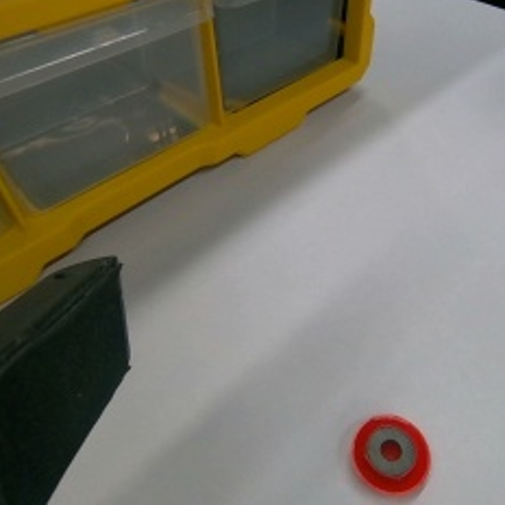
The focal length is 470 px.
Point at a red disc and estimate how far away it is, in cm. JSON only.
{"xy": [390, 456], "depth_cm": 17.6}
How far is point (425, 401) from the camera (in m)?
0.196
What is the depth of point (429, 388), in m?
0.200
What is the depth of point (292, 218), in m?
0.267
